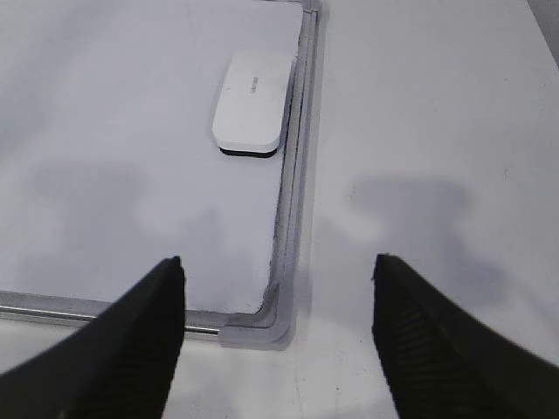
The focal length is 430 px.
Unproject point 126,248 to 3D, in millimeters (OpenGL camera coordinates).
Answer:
(-121, -43, -336)

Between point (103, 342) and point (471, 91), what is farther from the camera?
point (471, 91)

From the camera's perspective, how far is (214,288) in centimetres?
31.2

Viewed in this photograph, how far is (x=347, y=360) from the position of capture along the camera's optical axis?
29.0 centimetres

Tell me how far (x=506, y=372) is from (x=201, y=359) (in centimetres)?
25.3

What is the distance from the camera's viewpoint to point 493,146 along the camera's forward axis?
15.87 inches

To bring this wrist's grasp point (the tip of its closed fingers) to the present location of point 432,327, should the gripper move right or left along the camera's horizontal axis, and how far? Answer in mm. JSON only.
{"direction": "right", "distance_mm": 30}

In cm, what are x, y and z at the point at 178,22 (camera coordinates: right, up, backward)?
(-12.3, 20.6, -51.7)

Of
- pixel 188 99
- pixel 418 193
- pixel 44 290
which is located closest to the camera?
pixel 44 290

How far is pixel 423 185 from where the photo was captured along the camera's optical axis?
0.377m

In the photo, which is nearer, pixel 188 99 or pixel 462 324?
pixel 462 324

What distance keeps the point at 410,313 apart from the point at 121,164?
34.2 centimetres

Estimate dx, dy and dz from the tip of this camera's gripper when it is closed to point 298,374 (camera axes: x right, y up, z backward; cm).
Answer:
(1.2, -9.4, -16.4)

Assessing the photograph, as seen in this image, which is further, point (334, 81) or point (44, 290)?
point (334, 81)

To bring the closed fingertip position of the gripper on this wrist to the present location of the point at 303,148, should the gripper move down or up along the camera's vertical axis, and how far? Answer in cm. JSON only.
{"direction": "up", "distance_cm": 6.7}

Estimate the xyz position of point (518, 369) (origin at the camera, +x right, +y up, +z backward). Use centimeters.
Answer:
(3.8, -2.8, -6.9)

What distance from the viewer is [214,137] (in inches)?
14.78

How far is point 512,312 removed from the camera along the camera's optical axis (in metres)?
0.310

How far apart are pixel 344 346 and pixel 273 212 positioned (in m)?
0.116

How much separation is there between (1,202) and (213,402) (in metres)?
0.244

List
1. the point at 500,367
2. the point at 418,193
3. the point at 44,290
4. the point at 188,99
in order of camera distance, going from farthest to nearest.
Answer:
the point at 188,99 > the point at 418,193 > the point at 44,290 > the point at 500,367

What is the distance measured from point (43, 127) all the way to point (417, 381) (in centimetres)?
42.3

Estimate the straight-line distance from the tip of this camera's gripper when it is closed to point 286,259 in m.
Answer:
0.204

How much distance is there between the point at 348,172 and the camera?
38.5cm

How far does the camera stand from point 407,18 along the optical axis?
523mm

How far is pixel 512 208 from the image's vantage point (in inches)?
14.27

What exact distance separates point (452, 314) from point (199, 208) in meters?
0.289
